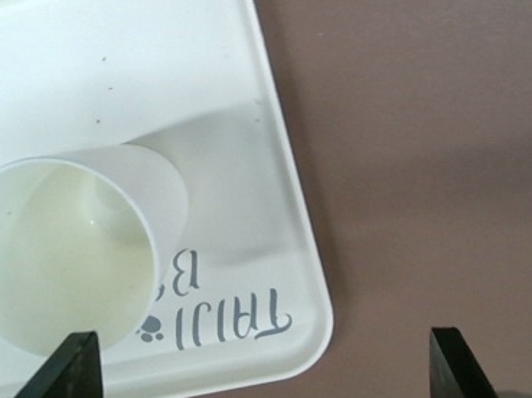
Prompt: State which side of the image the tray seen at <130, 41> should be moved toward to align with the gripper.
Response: Right

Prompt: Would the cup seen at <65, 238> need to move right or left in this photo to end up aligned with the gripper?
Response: Right

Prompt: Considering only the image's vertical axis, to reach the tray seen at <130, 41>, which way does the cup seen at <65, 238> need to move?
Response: Up

